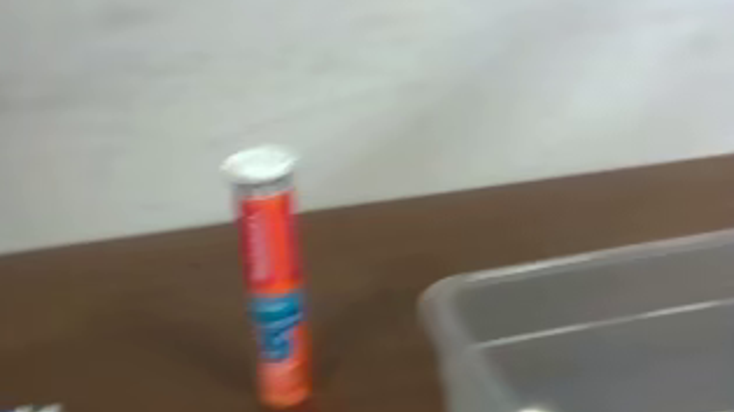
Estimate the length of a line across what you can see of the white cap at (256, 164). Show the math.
True size ≈ 3.2 cm
Edges: (224, 164), (294, 164)
Apparent size = 294 - 224 = 70 px
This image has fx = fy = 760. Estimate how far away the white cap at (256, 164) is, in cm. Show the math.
Depth = focal length · true size / apparent size = 760 · 3.2 / 70 = 34.7 cm
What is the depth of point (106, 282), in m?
0.556
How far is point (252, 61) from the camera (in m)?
0.569
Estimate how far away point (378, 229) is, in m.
0.589
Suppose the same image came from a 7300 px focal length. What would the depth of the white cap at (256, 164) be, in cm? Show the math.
Depth = focal length · true size / apparent size = 7300 · 3.2 / 70 = 333.7 cm
